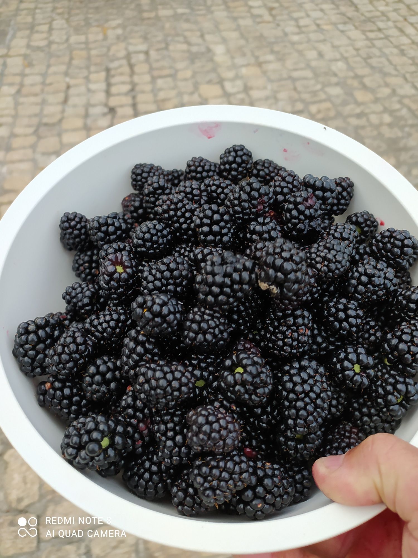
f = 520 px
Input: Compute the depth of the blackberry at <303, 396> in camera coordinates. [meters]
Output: 0.187 meters from the camera.
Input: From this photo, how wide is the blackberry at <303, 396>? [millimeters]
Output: I'd put it at 19 millimeters.
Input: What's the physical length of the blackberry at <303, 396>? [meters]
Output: Looks like 0.027 meters.
